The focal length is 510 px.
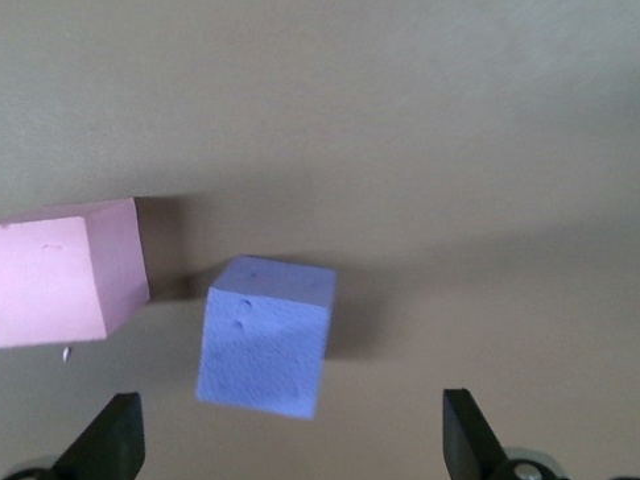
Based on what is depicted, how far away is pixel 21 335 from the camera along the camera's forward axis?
25.6 centimetres

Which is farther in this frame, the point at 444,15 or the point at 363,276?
the point at 363,276

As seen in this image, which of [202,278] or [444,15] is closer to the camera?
[444,15]

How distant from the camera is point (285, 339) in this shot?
23.6 centimetres

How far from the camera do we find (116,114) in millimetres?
284

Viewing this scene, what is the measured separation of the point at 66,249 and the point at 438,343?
8.23 inches

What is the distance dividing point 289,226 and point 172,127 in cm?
8.6

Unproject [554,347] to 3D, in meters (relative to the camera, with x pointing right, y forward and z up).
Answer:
(0.139, 0.303, -0.064)

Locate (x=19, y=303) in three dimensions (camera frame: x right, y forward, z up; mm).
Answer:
(-147, 252, -31)

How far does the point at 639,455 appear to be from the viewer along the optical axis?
1.040ft

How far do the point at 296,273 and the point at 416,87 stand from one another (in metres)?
0.120

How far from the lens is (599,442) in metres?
0.317

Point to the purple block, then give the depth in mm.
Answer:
(265, 338), 236 mm

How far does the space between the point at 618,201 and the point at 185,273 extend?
25.0 cm

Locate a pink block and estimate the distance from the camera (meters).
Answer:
(58, 270), 0.246 meters

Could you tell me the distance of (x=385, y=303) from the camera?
0.993 ft

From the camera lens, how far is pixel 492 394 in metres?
0.313

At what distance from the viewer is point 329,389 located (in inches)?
12.56
